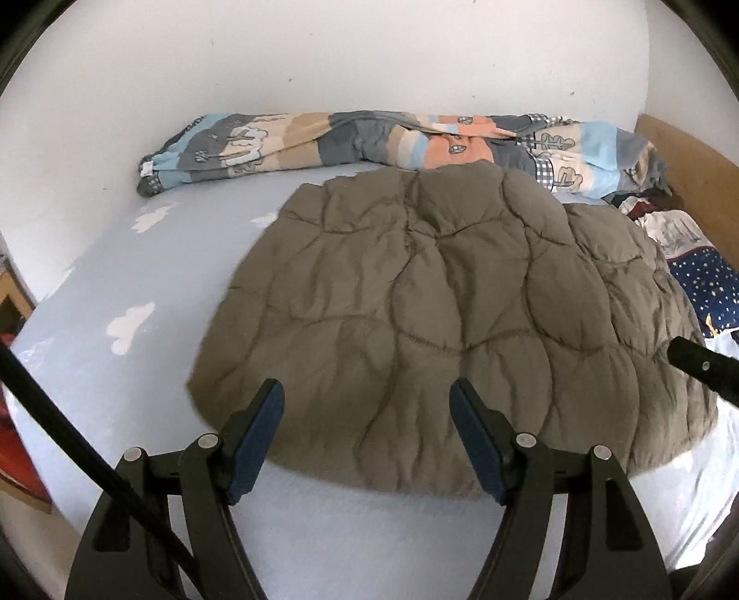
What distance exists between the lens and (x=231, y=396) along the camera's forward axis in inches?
6.17

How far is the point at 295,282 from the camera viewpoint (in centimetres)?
20.6

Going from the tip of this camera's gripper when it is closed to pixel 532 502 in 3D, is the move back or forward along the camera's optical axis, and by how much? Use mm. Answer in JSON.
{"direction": "back", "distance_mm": 84}

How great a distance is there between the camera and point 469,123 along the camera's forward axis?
64.3cm

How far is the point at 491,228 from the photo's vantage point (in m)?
0.200

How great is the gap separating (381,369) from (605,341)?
0.160 m

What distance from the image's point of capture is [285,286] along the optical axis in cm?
20.6

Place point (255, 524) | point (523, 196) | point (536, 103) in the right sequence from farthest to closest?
point (536, 103) → point (523, 196) → point (255, 524)

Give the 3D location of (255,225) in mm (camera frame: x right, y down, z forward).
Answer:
(-198, -146, 458)

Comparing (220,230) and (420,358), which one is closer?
(420,358)

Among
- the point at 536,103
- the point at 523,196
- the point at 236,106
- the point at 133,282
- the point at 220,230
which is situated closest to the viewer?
the point at 523,196

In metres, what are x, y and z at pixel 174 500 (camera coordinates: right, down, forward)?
(-0.163, 0.162, 0.156)

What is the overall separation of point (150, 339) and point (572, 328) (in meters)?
0.427

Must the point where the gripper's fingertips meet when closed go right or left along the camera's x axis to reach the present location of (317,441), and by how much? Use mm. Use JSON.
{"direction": "left", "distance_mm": 29}

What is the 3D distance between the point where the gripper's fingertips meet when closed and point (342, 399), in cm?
3.4

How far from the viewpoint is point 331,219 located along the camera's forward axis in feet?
0.832

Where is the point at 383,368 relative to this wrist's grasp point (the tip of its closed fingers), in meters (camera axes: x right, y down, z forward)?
(0.009, 0.000, 0.032)

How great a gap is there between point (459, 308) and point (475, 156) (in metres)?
0.572

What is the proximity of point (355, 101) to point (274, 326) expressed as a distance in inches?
42.82

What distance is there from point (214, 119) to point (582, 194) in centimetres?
123.7

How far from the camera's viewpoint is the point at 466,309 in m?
0.172

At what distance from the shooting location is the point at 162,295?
1.105ft

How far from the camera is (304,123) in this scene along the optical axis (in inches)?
26.64

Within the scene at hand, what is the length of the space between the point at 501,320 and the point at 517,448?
0.108 metres

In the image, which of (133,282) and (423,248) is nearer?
(423,248)

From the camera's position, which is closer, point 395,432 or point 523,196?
point 395,432

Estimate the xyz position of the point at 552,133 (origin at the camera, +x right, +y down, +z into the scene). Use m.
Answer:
(0.533, -0.508, 0.578)
